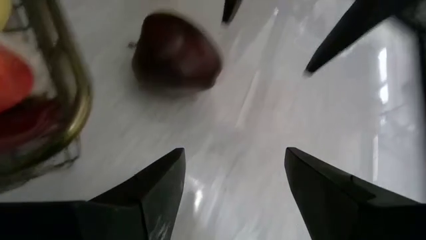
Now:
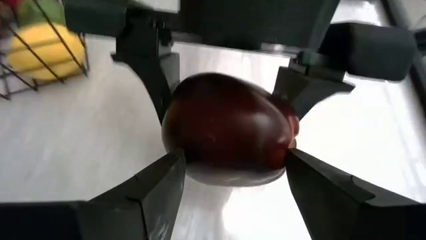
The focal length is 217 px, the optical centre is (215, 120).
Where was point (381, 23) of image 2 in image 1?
[404, 59]
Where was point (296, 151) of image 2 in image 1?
on the gripper
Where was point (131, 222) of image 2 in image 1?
on the gripper
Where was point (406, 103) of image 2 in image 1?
[407, 122]
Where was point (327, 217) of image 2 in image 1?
on the gripper
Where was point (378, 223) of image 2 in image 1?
on the gripper
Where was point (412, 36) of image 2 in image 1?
moved
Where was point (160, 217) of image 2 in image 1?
on the gripper
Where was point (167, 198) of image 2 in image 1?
on the gripper
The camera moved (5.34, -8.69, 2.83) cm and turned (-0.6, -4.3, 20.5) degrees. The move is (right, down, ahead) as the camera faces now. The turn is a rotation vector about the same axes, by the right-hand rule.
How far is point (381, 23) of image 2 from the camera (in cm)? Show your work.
Same point in image 1: (404, 59)
Lens distortion: small
Without the rotation = (404, 59) rotated by (0.6, 4.3, -20.5) degrees = (398, -18)
Shift in y = -18 - 23 = -41 px
Pixels from centre = -18 - 120 = -138 px
Depth = (focal length * move down - pixels from centre * move ahead) / shift = (217 * (-8.69) - (-138) * 2.83) / (-41) = (-1885.73 - (-390.54)) / (-41) = -1495.19 / (-41) = 36.5 cm
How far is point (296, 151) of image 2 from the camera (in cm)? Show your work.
Same point in image 1: it moves with the camera, so can't triangulate
Depth by eye ~ 9.8 cm
